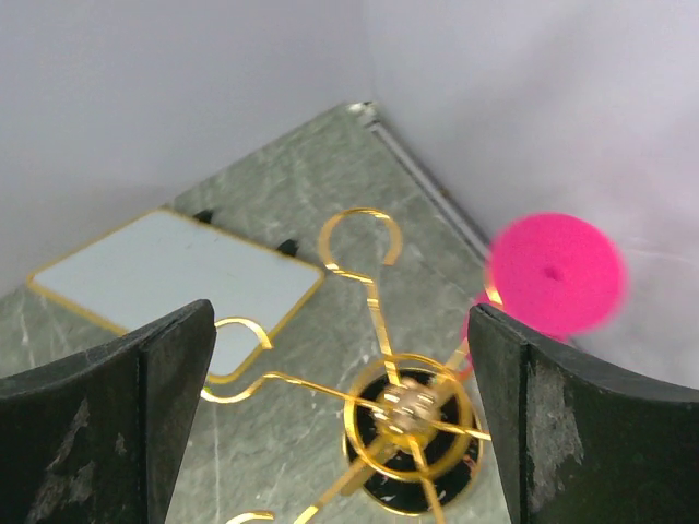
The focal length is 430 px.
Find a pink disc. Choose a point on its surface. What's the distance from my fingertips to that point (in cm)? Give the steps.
Where the fingertips would meet: at (348, 307), depth ≈ 14.9 cm
Pink disc: at (557, 270), depth ≈ 24.5 cm
Forward = object depth − fingertip depth = 24.5 − 14.9 = 9.6 cm
Right of the fingertips ≈ 11.8 cm
Down from the fingertips ≈ -1.0 cm
Straight-line distance = √(forward² + right² + down²) = √(9.6² + 11.8² + (-1.0)²) = 15.2 cm
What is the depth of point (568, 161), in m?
0.383
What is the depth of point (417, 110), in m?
0.602
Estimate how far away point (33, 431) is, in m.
0.066
